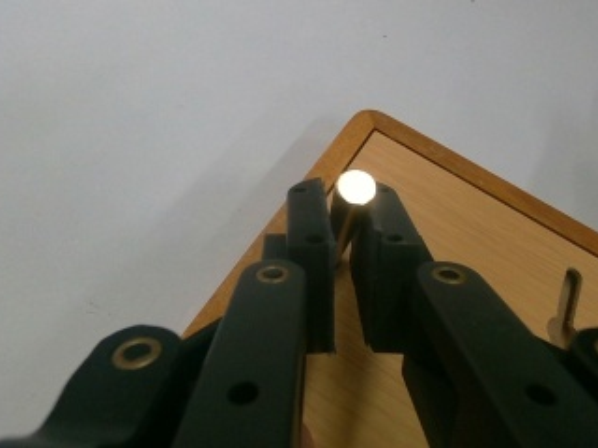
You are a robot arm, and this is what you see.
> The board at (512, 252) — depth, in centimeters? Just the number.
11.1
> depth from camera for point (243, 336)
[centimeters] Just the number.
5.8
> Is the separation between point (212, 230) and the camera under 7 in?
yes
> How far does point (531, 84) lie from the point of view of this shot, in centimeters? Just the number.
21.1
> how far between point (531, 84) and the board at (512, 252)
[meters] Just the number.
0.145
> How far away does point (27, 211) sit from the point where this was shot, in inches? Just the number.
4.7
